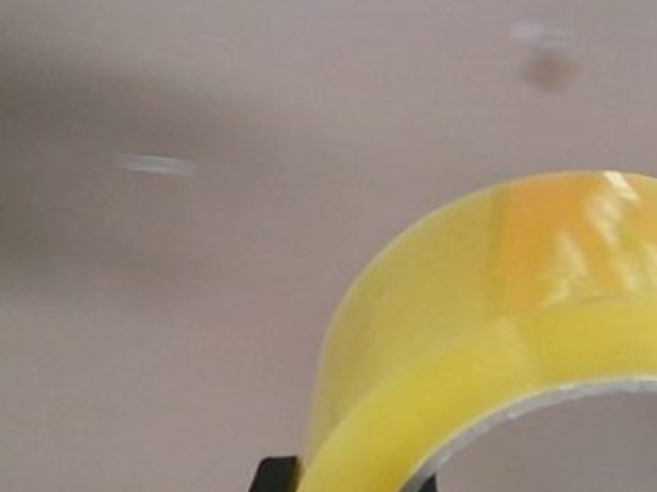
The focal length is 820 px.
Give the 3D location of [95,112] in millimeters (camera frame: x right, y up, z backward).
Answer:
(-122, 71, -438)

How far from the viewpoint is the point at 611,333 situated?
0.12 meters

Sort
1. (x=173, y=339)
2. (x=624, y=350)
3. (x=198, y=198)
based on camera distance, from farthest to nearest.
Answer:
(x=173, y=339), (x=198, y=198), (x=624, y=350)

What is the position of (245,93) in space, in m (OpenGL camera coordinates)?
(-0.046, 0.086, -0.458)

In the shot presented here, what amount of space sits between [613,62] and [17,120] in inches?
14.41

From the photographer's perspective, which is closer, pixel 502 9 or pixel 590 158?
pixel 502 9

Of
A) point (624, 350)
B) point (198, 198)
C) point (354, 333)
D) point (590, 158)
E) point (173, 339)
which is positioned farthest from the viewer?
point (590, 158)

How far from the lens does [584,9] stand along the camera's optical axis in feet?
1.64

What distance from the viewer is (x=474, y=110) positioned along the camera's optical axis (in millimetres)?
508

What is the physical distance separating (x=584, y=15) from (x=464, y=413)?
1.449 ft

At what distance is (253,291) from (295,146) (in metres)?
0.10

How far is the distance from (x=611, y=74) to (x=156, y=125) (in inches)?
11.71

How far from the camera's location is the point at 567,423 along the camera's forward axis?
26.04 inches

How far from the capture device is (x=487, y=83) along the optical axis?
502 millimetres

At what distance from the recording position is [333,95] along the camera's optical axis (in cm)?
47.5

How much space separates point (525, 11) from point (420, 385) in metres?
0.42

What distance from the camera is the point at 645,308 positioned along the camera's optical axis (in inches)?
4.45

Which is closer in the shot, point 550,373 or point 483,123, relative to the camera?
point 550,373

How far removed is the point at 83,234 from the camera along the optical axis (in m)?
0.47

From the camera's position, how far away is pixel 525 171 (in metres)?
0.54

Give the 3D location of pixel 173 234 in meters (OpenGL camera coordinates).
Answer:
(-0.089, 0.007, -0.482)

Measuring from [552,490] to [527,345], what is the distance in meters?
0.63

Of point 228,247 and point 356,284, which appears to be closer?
point 356,284
